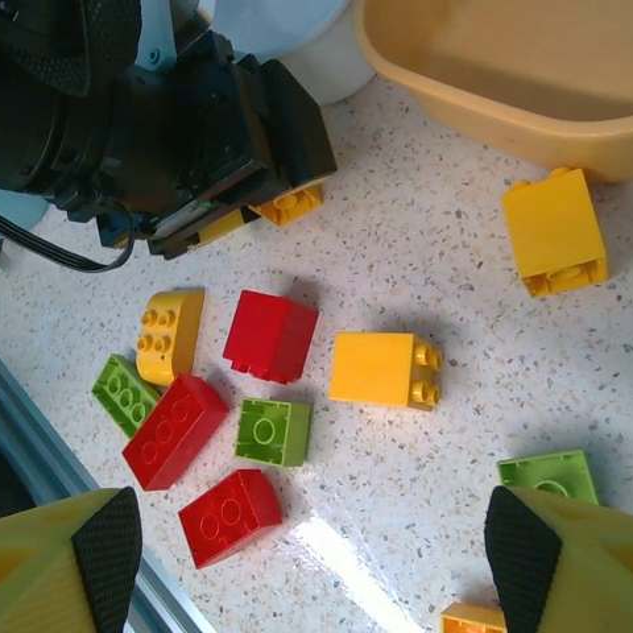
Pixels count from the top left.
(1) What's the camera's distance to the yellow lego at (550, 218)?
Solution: 20.2 cm
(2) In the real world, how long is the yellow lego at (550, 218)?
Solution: 4.6 cm
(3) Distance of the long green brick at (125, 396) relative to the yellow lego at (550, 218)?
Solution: 26.9 cm
